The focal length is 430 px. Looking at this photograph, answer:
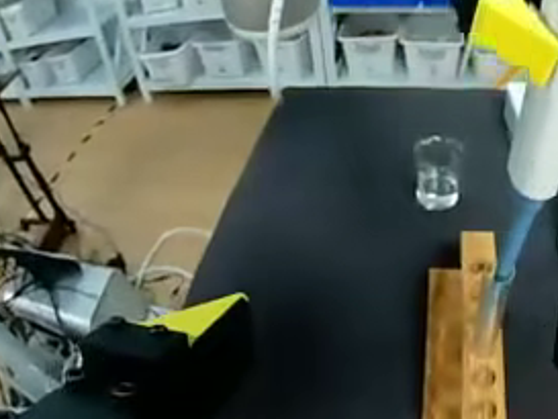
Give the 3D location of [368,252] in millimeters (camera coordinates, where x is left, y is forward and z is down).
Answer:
(-113, 542, 55)

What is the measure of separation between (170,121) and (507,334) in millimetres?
2245

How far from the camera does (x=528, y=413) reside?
13.51 inches

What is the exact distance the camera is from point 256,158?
725mm

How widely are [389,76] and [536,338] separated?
1863 mm

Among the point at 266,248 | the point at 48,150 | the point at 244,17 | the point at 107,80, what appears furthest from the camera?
the point at 107,80

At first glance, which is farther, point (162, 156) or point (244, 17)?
point (162, 156)

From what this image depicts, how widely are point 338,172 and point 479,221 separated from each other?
0.23 m

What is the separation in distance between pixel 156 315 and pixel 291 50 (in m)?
1.43

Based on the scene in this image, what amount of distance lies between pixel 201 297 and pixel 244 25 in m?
0.33

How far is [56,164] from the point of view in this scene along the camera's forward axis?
2.34 m

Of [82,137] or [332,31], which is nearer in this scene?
[332,31]

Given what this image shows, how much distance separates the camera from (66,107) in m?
2.85

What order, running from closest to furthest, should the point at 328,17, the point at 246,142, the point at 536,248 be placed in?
1. the point at 536,248
2. the point at 328,17
3. the point at 246,142

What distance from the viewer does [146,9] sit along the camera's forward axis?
2231mm

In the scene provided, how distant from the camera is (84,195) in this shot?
2.08m

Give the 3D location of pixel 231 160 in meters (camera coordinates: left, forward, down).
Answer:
(0.225, 2.023, -0.223)

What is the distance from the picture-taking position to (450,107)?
0.72m

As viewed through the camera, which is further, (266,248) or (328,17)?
(328,17)

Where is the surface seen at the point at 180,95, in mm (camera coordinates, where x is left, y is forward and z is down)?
(633, 2579, -676)

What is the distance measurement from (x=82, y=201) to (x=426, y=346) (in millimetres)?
1998

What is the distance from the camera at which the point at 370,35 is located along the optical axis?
6.536ft

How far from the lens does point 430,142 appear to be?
21.49 inches
